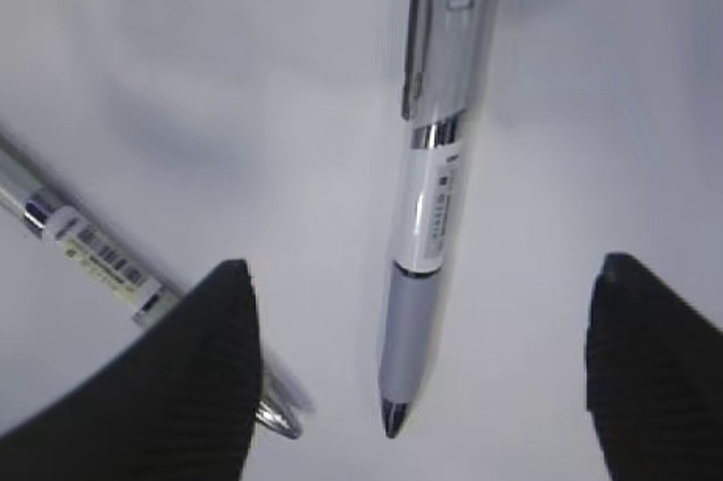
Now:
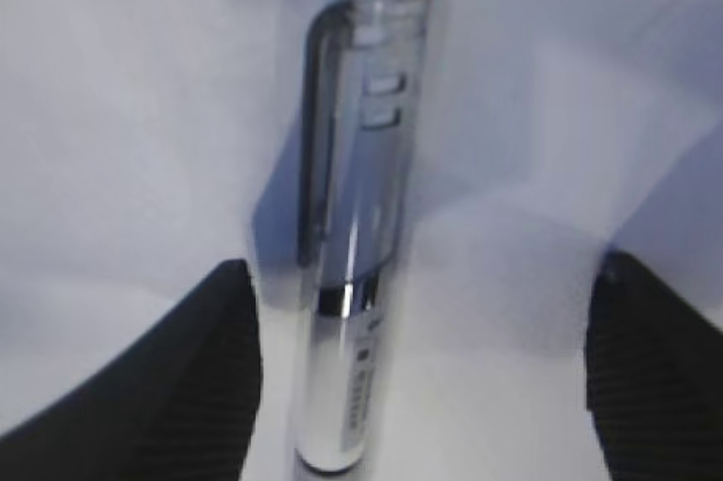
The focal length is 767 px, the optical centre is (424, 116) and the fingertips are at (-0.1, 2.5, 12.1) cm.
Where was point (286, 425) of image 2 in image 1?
[391, 228]
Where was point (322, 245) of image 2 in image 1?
[418, 94]
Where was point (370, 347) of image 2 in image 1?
[449, 176]
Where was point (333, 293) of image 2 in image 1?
[422, 131]
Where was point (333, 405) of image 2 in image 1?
[420, 219]
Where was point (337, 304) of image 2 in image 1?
[425, 139]
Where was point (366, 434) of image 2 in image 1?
[445, 247]
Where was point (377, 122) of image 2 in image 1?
[458, 5]
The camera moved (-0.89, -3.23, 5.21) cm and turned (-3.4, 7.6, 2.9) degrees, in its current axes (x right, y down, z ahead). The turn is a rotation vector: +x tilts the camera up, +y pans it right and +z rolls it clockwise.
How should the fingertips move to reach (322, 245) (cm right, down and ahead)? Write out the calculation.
In image 1: (418, 94)
Lens distortion: small
With the camera's turn undone = (418, 94) rotated by (3.4, -7.6, -2.9) degrees = (313, 51)
Disparity in y = 51 − 245 = -194 px
Pixels from centre = 51 − 116 = -65 px
Depth = (focal length × move down − pixels from centre × move ahead) / disparity = (767 × (-3.23) − (-65) × 5.21) / (-194) = (-2477.41 − (-338.65)) / (-194) = -2138.76 / (-194) = 11.0 cm
Right of the camera = (x − centre x) × depth / focal length = (322 − 424) × 11.0 / 767 = -1.5 cm
Down from the camera = (y − centre y) × depth / focal length = (245 − 116) × 11.0 / 767 = 1.9 cm
Offset = (right, down, depth) − fingertips = (-1.5, 1.9, 11.0) − (-0.1, 2.5, 12.1) = (-1.4, -0.6, -1.1) cm
Between the fingers? maybe
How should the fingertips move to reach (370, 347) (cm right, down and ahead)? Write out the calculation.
In image 1: (449, 176)
Lens distortion: small
With the camera's turn undone = (449, 176) rotated by (3.4, -7.6, -2.9) degrees = (349, 132)
Disparity in y = 132 − 347 = -215 px
Pixels from centre = 132 − 116 = 16 px
Depth = (focal length × move down − pixels from centre × move ahead) / disparity = (767 × (-3.23) − 16 × 5.21) / (-215) = (-2477.41 − 83.36) / (-215) = -2560.77 / (-215) = 11.9 cm
Right of the camera = (x − centre x) × depth / focal length = (370 − 424) × 11.9 / 767 = -0.8 cm
Down from the camera = (y − centre y) × depth / focal length = (347 − 116) × 11.9 / 767 = 3.6 cm
Offset = (right, down, depth) − fingertips = (-0.8, 3.6, 11.9) − (-0.1, 2.5, 12.1) = (-0.7, 1.1, -0.2) cm
Between the fingers? yes
